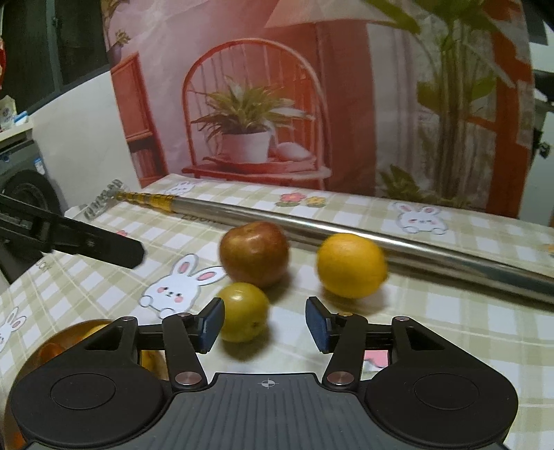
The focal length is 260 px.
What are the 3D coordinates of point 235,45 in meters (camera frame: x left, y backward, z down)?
(0.073, -0.488, -0.471)

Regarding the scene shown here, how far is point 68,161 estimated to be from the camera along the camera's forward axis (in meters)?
1.113

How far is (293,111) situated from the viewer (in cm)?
54.4

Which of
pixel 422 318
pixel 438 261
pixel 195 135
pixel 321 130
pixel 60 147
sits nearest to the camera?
pixel 422 318

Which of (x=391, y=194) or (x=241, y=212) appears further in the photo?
(x=391, y=194)

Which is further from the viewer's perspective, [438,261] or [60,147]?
[60,147]

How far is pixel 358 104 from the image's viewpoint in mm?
472

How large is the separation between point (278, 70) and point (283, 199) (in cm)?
33.0

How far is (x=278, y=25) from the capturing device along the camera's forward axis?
42.2cm

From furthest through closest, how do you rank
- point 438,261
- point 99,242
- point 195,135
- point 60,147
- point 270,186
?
point 60,147
point 195,135
point 270,186
point 438,261
point 99,242

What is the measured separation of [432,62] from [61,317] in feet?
2.449

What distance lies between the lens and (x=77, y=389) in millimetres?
41

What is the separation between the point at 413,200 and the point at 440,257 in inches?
15.11

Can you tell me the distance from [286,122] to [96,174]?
118.8 cm

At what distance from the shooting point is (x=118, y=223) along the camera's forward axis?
43.7 cm

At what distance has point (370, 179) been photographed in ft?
1.839

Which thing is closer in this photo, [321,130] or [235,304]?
[235,304]

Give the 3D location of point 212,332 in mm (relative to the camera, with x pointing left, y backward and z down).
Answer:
(25, -114, 42)

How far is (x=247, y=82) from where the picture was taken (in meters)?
0.540

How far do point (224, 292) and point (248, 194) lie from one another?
28.6cm

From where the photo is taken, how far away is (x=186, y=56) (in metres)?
0.546

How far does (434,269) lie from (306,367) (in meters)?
0.150

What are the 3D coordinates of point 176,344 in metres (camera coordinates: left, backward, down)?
(0.029, -0.076, 0.033)
